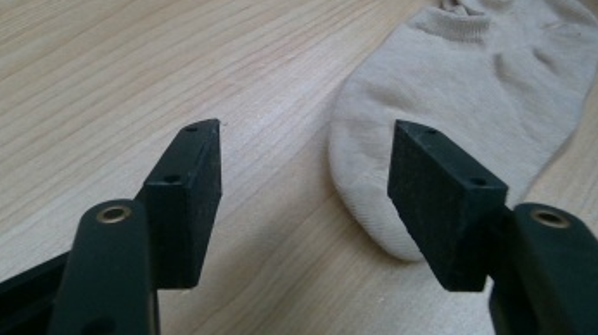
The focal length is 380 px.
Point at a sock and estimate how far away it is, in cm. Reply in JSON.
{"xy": [479, 71], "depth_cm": 16.9}
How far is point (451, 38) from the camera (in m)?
0.177
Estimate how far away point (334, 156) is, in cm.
14.5
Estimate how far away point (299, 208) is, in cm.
13.9
